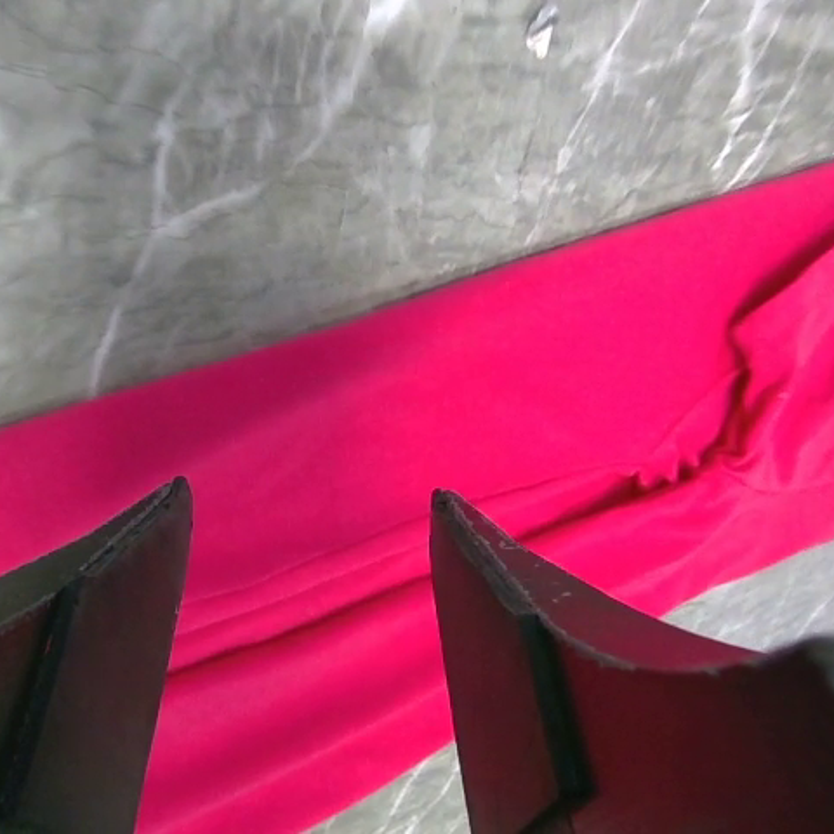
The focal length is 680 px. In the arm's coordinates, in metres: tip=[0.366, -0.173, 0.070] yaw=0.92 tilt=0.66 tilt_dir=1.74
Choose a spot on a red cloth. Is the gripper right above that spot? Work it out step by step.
Red cloth: pixel (478, 398)
Going straight down, the gripper lands at: (229, 415)
Error right in the picture ≈ 0.088 m
Error up in the picture ≈ -0.010 m, ignoring height (the point only appears above the landing spot because of the viewpoint)
Picture right, in the arm's axes = (cos(yaw), sin(yaw)) = (cos(0.92), sin(0.92)) = (0.606, 0.796)
Picture up, in the arm's axes = (-sin(yaw), cos(yaw)) = (-0.796, 0.606)
Move = error right × picture right + error up × picture up = 0.088 × (0.606, 0.796) + (-0.010) × (-0.796, 0.606) = (0.061, 0.064) m
Goal = tip + move = (0.366, -0.173) + (0.061, 0.064) = (0.427, -0.109) m
Distance to move = √(0.061² + 0.064²) = 0.088 m
Lined up (within 0.02 m)? 0.088 ≥ 0.02, so no
